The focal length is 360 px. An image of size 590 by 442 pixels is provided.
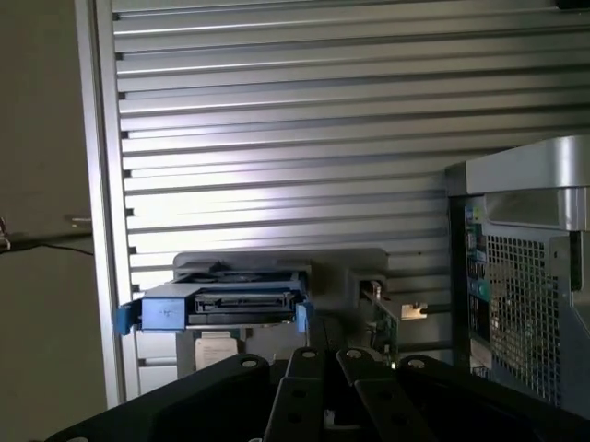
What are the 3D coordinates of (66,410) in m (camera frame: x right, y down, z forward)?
(-0.794, 0.646, 1.249)

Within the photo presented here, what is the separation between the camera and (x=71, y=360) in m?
1.24

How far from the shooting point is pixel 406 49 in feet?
1.21

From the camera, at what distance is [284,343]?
1.215 ft

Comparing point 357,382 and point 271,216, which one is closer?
point 357,382

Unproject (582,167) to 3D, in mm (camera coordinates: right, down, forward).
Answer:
(165, -33, 206)

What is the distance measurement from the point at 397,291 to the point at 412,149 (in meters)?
0.15

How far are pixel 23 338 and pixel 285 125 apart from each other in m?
1.38

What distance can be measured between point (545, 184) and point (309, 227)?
0.21 meters

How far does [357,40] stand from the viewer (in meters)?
0.37

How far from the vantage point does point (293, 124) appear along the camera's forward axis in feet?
1.22

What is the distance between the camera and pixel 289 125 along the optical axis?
0.37 metres

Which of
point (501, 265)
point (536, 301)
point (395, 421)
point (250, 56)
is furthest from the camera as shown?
point (250, 56)

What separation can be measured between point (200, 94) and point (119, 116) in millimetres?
89

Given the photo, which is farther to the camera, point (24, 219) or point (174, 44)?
point (24, 219)

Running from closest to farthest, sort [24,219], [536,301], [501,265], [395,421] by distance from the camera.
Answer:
[395,421]
[536,301]
[501,265]
[24,219]

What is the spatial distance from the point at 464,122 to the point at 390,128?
7.6 cm

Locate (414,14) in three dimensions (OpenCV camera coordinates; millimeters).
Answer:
(122, -216, 367)

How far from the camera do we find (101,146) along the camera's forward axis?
1.236 feet

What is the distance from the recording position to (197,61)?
37.1 cm

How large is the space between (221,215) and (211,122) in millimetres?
96

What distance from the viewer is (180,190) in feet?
1.23

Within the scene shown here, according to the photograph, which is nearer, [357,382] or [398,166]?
[357,382]
